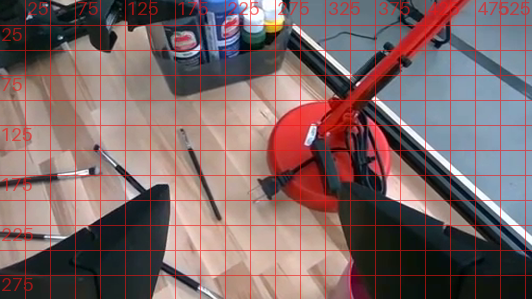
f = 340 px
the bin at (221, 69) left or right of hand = left
